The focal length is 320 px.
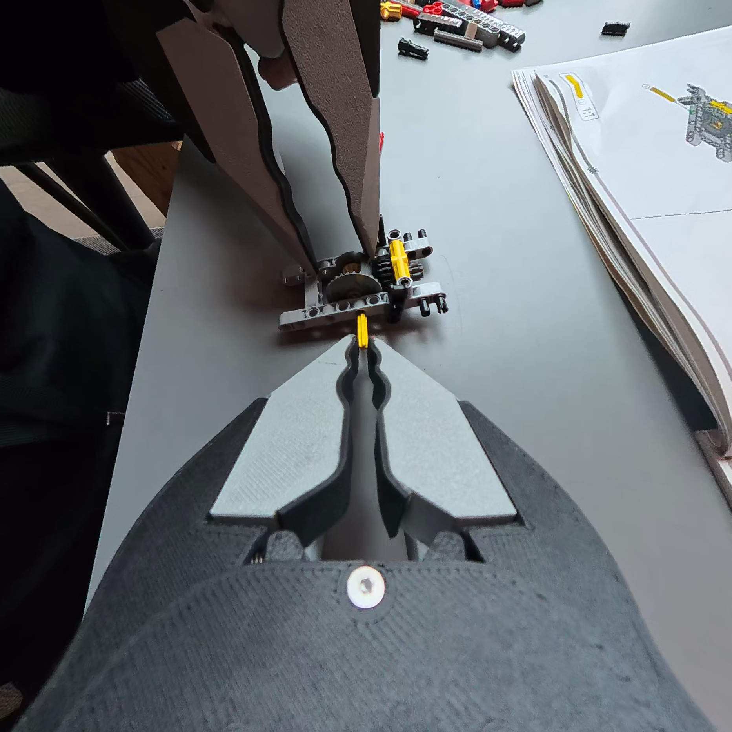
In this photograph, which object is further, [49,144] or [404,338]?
[49,144]

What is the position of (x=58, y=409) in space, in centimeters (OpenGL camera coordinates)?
(-16.6, -2.4, -17.0)

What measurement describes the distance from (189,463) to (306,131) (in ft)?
0.81

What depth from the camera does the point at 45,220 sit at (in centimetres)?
123.1

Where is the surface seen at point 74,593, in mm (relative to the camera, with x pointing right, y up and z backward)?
(-183, -143, -195)

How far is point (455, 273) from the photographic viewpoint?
0.587ft

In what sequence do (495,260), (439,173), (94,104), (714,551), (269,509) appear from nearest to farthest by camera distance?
(269,509), (714,551), (495,260), (439,173), (94,104)

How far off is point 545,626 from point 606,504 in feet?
0.39

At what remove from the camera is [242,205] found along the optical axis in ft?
0.69

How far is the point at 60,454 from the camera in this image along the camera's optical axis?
0.17 meters

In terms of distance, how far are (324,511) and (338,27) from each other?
0.16 m

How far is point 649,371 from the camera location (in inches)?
5.93

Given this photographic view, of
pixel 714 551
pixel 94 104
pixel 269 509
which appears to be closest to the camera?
pixel 269 509

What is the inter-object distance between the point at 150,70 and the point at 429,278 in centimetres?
14.5

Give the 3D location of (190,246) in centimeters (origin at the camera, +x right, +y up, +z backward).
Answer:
(-11.3, 7.7, -20.4)

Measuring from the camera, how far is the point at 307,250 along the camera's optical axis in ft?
0.52

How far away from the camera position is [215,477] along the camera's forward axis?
0.07 meters

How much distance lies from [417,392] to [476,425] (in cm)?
2.0

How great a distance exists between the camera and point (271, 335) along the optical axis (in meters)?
0.18

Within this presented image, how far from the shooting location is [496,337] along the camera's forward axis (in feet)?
0.54

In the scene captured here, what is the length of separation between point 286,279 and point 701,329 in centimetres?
19.7

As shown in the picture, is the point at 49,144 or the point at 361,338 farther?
the point at 49,144

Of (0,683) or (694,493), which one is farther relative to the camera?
(0,683)
